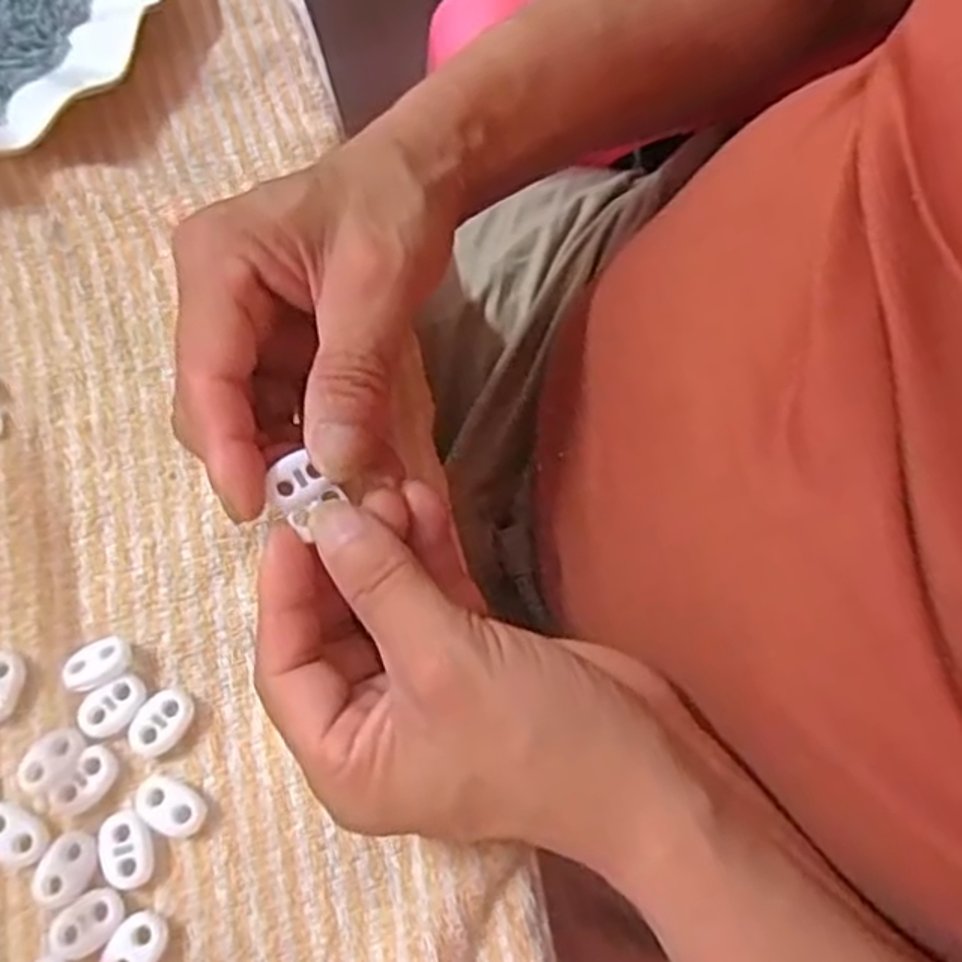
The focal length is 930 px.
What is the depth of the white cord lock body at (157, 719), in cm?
29.9
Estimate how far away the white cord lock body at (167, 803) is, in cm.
29.1
